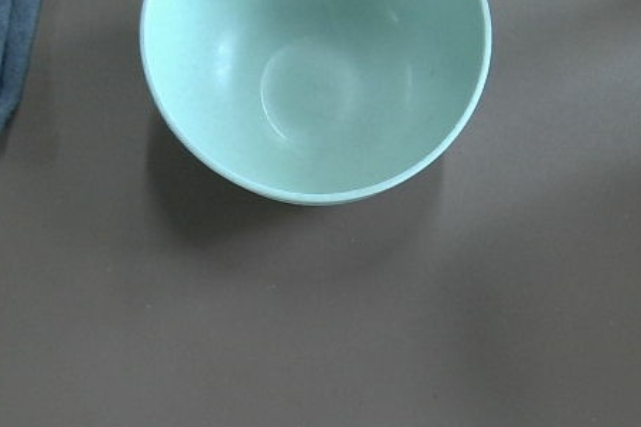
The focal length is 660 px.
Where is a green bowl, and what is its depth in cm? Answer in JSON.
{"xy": [316, 82], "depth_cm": 30.1}
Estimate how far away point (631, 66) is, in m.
0.315
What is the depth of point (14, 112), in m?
0.302
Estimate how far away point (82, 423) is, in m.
0.288
